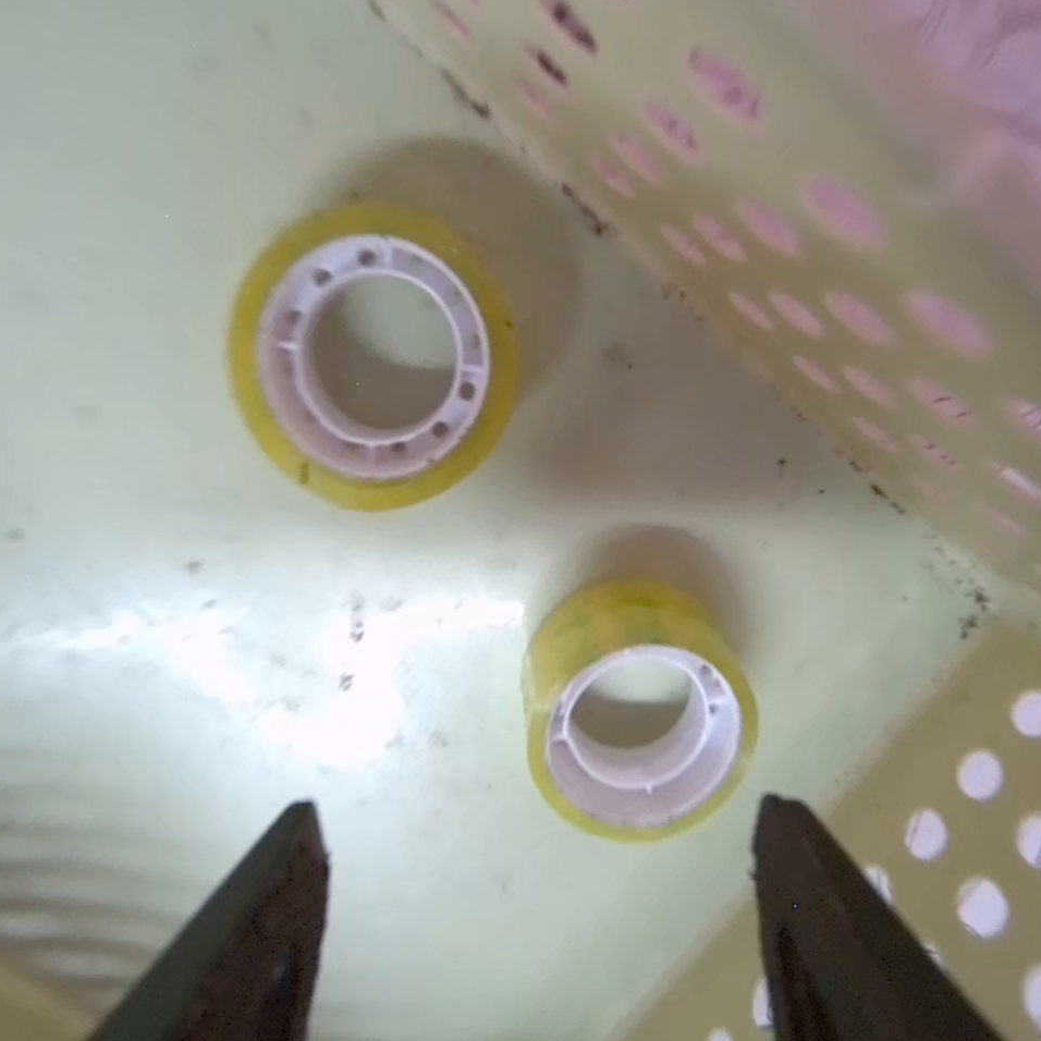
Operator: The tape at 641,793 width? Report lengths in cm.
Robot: Approximately 4.2 centimeters.
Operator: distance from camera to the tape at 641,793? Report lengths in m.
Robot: Approximately 0.145 meters.
